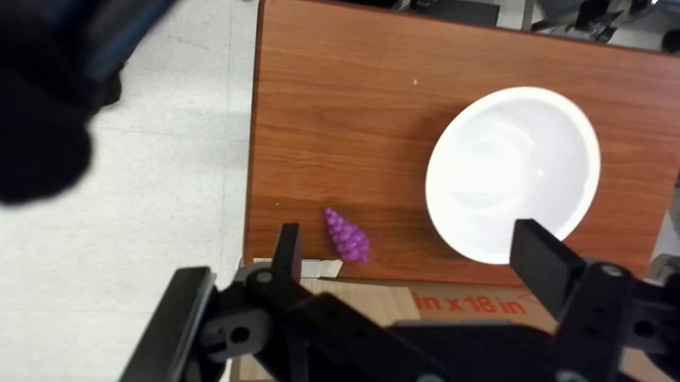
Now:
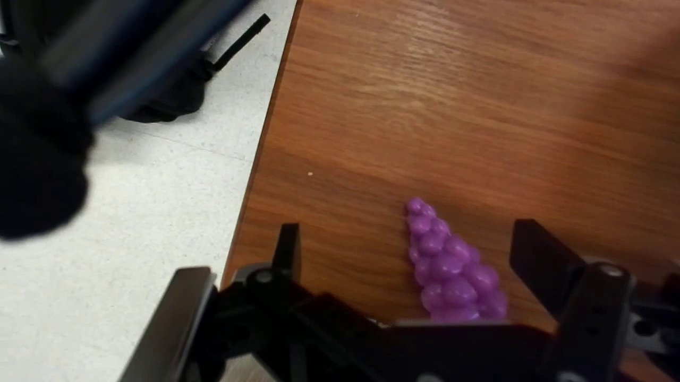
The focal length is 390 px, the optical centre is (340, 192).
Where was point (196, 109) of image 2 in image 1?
[119, 97]
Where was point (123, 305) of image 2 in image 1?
[99, 273]
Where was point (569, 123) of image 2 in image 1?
[387, 162]
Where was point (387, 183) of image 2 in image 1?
[313, 201]
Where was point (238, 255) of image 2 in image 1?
[248, 247]
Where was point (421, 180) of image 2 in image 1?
[328, 197]
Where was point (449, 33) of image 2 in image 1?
[330, 130]
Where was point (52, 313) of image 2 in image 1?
[33, 295]
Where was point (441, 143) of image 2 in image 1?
[334, 180]
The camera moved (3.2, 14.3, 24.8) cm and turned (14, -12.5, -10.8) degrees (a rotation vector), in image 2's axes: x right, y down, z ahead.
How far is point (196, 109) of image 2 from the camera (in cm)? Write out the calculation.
Match in image 1: (119, 97)
Lens distortion: small
With the camera's turn undone = (119, 97) rotated by (-14, 12.5, 10.8) degrees = (236, 170)
Parallax in y = 170 - 109 = 61 px
Pixels from centre = 170 - 192 = -22 px
Depth = (focal length * move down - pixels from centre * move ahead) / parallax = (390 * 14.3 - (-22) * 24.8) / 61 = (5577 - (-545.6)) / 61 = 6122.6 / 61 = 100.4 cm
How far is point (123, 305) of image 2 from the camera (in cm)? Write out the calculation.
Match in image 1: (99, 273)
Lens distortion: small
With the camera's turn undone = (99, 273) rotated by (-14, 12.5, 10.8) degrees = (174, 326)
Parallax in x = 174 - 123 = 51 px
Pixels from centre = 174 - 340 = -166 px
Depth = (focal length * move right - pixels from centre * move ahead) / parallax = (390 * 3.2 - (-166) * 24.8) / 51 = (1248 - (-4116.8)) / 51 = 5364.8 / 51 = 105.2 cm
